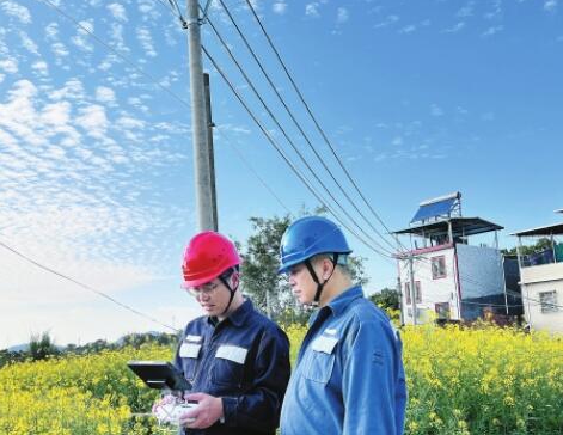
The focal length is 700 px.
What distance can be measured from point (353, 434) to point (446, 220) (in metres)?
30.1

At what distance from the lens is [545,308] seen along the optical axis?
29708mm

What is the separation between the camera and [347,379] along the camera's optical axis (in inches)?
80.4

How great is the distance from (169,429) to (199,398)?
2.64 meters

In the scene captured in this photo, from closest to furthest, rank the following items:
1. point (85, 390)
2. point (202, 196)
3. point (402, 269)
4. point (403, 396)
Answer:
1. point (403, 396)
2. point (202, 196)
3. point (85, 390)
4. point (402, 269)

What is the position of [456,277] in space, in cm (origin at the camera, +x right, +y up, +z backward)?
(732, -256, -3042)

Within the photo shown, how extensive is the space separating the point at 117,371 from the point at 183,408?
8281 millimetres

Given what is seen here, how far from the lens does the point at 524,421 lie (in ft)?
20.1

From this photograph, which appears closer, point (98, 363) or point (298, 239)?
point (298, 239)

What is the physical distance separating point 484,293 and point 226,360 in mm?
30493

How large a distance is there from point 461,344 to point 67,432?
4099mm

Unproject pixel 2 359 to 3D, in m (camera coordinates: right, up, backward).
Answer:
(-6.17, -3.15, -15.05)

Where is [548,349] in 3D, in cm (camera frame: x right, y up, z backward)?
(310, -155, -851)

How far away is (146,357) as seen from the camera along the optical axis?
10442 mm

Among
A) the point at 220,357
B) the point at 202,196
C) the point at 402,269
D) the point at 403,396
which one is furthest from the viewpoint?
the point at 402,269

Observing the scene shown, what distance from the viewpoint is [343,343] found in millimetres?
2113

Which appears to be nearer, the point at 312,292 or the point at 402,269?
the point at 312,292

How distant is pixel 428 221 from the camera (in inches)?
1256

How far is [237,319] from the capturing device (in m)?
2.63

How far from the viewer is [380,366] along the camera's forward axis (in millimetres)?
2019

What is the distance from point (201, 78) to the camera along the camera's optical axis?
802 centimetres

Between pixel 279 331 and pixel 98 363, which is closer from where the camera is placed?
pixel 279 331

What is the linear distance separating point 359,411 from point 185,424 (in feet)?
2.31
